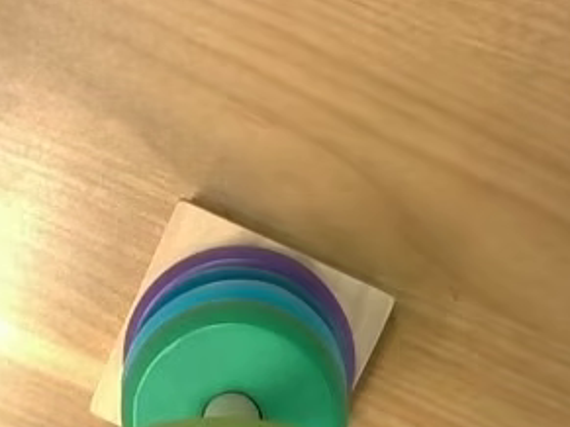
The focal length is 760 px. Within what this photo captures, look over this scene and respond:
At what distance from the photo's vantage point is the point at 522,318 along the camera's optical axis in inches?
11.36

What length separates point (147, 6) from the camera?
27.9 centimetres

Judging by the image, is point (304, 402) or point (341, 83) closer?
point (304, 402)

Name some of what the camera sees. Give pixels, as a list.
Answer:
- peg (232, 406)

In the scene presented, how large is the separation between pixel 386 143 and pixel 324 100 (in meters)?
0.028

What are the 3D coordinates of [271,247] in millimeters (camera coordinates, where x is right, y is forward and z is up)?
(-5, 264, -12)

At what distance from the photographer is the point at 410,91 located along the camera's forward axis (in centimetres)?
28.4

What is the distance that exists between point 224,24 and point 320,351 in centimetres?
13.9

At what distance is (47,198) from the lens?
280 millimetres

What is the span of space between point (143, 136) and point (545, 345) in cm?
16.8

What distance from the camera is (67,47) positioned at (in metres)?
0.279

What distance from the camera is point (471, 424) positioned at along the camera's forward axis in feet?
0.950

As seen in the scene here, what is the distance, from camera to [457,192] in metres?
0.286

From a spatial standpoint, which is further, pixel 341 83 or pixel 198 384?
pixel 341 83

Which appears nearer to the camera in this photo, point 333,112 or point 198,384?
point 198,384

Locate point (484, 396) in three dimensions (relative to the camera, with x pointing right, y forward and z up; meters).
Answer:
(0.075, 0.289, -0.069)

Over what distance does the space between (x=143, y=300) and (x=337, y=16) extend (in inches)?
4.85

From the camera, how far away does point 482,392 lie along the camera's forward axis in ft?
0.949
